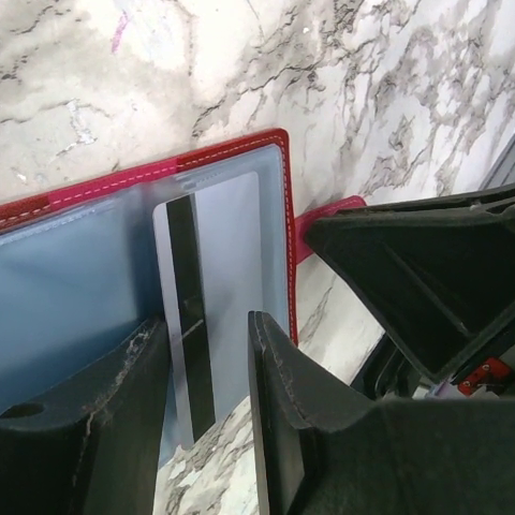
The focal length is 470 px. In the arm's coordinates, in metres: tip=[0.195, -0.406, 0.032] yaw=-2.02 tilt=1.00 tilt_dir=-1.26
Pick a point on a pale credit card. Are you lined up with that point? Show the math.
Pale credit card: pixel (224, 247)
Spot straight below the gripper: (198, 317)
Gap right in the picture ≈ 0.015 m
Gap up in the picture ≈ 0.020 m
Picture right, in the arm's axes = (cos(yaw), sin(yaw)) = (cos(-2.02), sin(-2.02)) = (-0.434, -0.901)
Picture up, in the arm's axes = (-sin(yaw), cos(yaw)) = (0.901, -0.434)
Move = gap right × picture right + gap up × picture up = 0.015 × (-0.434, -0.901) + 0.020 × (0.901, -0.434) = (0.012, -0.022) m
New position = tip + move = (0.195, -0.406) + (0.012, -0.022) = (0.207, -0.428) m
Distance to move = √(0.012² + (-0.022)²) = 0.025 m
Lined up (within 0.02 m)? 0.025 ≥ 0.02, so no
